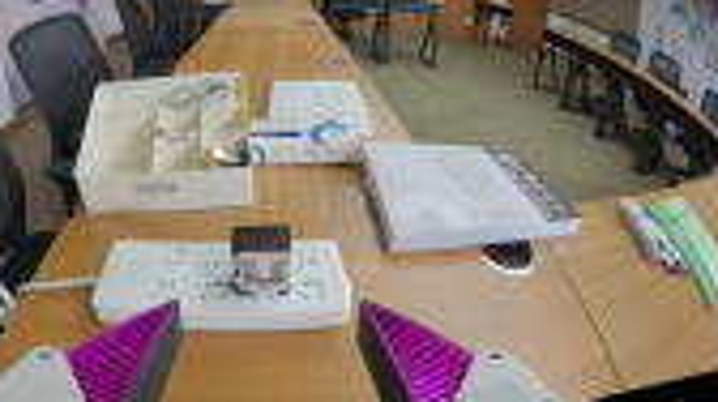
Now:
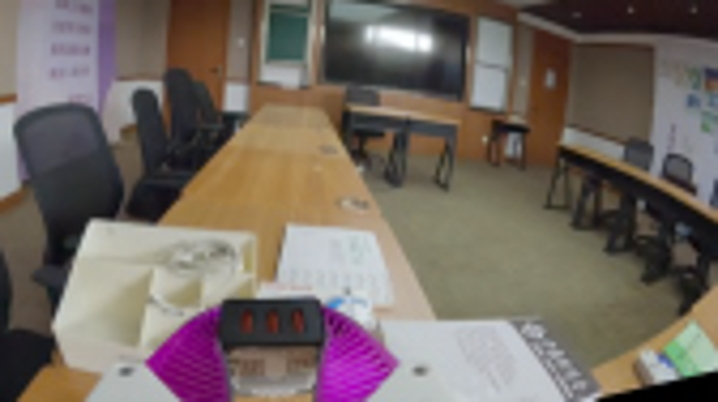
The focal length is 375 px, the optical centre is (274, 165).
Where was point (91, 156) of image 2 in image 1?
[83, 64]
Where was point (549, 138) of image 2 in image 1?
[534, 22]
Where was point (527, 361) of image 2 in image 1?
[503, 180]
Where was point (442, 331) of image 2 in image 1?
[419, 151]
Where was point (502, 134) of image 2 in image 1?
[485, 15]
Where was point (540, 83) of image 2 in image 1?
out of view
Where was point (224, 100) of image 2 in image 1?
out of view
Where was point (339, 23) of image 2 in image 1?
out of view
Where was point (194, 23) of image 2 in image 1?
out of view
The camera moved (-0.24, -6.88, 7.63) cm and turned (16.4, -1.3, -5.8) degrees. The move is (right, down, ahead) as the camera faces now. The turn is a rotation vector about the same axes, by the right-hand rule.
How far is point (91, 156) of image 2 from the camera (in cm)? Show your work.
In image 1: (83, 64)
Lens distortion: too large to triangulate
Depth ≈ 121.3 cm
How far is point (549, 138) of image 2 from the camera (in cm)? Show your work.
In image 1: (534, 22)
Lens distortion: too large to triangulate
Depth ≈ 551.1 cm
